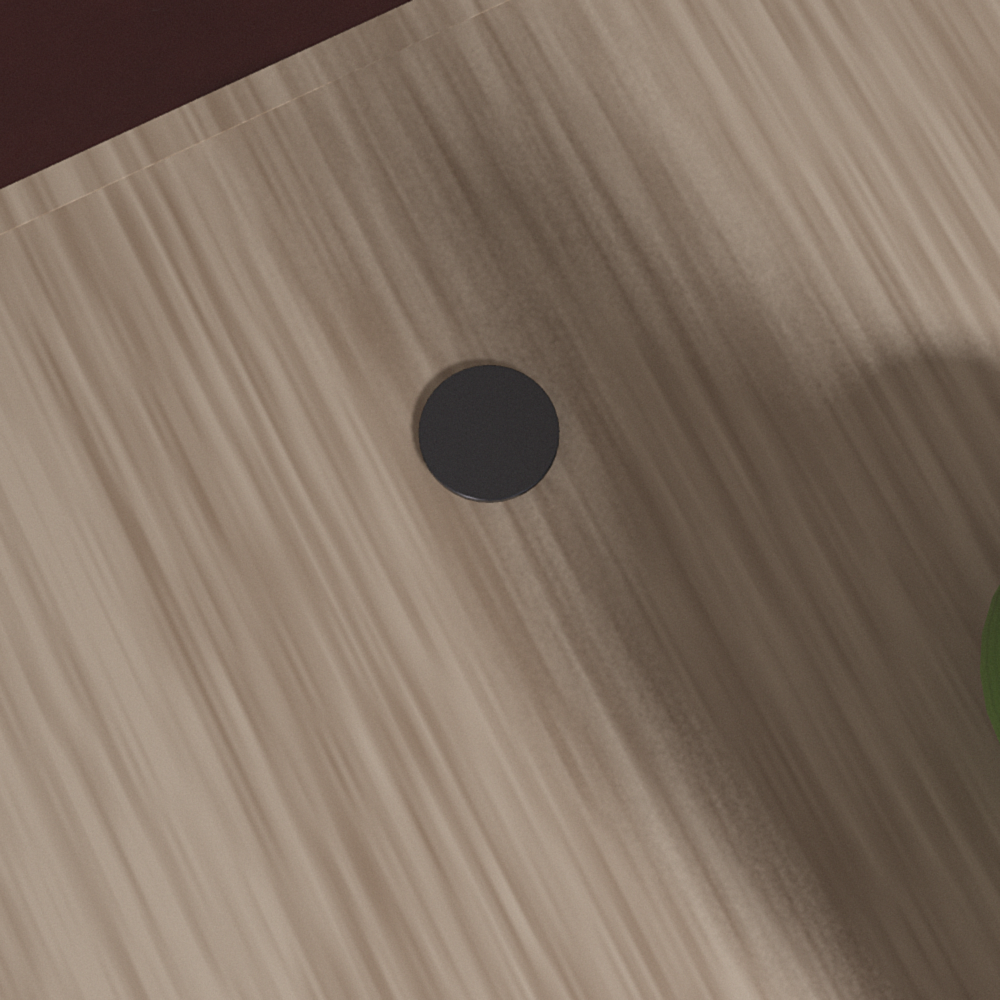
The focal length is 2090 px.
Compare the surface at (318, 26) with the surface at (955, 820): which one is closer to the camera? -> The surface at (955, 820).
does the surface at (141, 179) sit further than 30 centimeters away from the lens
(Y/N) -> Y.
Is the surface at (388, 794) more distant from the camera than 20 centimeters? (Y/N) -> Y.
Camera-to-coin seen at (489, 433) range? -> 37.4 centimeters.
